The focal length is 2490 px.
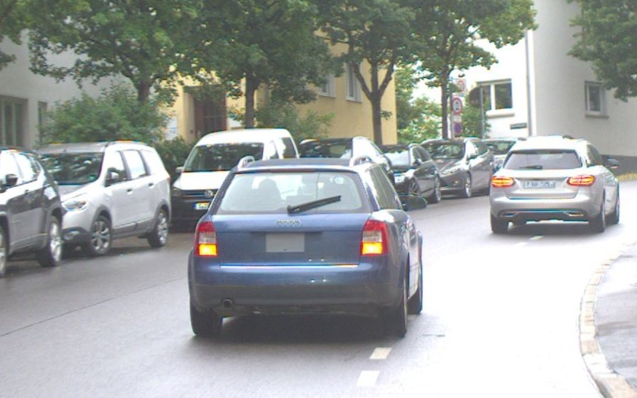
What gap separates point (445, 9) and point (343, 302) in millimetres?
48070

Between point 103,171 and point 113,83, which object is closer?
point 103,171

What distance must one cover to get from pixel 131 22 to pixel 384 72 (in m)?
26.1

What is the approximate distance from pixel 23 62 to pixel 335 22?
15.0 meters

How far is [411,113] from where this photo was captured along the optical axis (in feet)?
240

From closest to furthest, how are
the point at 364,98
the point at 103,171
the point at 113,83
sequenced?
the point at 103,171, the point at 113,83, the point at 364,98

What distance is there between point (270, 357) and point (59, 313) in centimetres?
516

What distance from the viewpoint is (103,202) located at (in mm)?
36001

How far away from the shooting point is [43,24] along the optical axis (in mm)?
43002

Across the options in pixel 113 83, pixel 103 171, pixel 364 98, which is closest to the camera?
pixel 103 171

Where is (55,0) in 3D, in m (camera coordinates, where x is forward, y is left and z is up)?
(42.21, 4.46, 3.35)

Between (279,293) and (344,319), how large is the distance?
83 centimetres

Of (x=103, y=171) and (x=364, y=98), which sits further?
(x=364, y=98)

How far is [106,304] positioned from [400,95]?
40.3 metres

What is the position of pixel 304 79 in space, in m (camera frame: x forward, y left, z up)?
(55.84, 0.30, 2.65)

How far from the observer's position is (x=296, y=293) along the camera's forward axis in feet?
61.0

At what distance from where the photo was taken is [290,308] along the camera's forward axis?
1864 cm

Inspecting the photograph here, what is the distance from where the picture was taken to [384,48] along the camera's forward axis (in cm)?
6709

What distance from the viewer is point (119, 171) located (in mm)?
36898

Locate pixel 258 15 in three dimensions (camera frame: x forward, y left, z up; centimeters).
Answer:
(5099, 122, 372)

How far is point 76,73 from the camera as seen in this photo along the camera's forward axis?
4712cm

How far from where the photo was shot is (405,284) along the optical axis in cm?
1873
